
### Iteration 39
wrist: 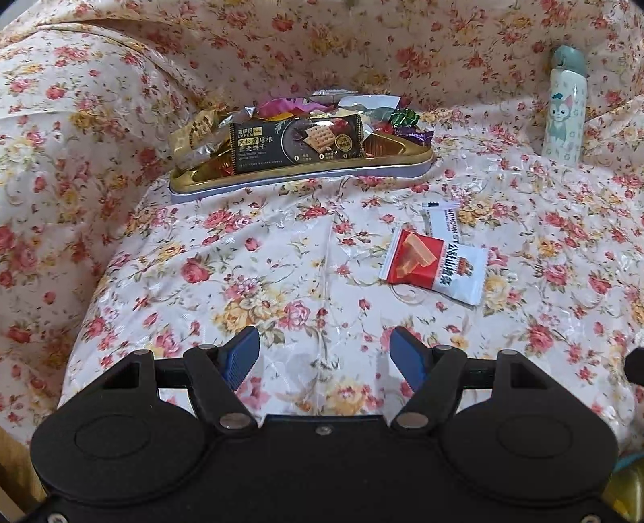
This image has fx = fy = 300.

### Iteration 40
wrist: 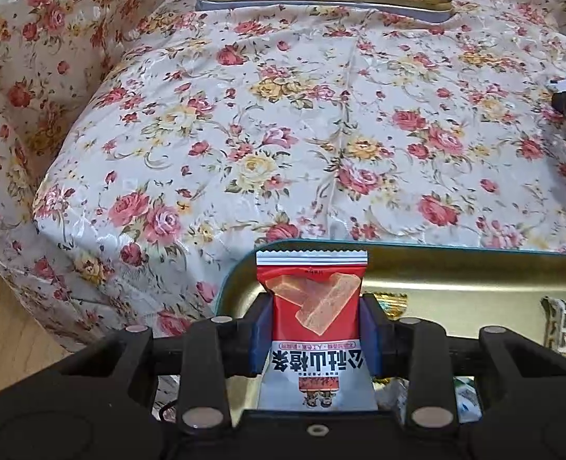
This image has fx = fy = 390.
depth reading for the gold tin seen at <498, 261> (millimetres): 211
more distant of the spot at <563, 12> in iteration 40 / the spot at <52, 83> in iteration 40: spot at <563, 12> in iteration 40
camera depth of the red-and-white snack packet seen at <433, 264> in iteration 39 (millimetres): 212
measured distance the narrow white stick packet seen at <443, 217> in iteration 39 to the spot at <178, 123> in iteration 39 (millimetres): 374
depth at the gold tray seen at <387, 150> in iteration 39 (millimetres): 298
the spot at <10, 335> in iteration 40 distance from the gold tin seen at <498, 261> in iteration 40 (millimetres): 1012
